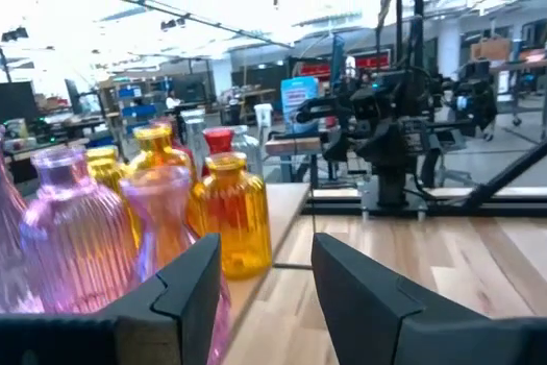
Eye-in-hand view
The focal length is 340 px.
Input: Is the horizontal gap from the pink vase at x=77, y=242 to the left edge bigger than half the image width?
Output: no
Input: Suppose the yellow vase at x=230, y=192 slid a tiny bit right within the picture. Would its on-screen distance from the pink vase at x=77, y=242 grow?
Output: yes
